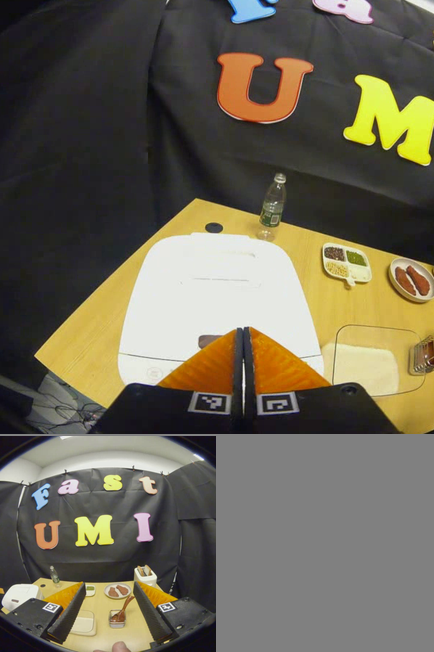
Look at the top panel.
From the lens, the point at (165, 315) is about 25.2 cm away.
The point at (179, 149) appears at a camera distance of 88.3 cm.
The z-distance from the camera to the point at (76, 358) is 30.4 cm.
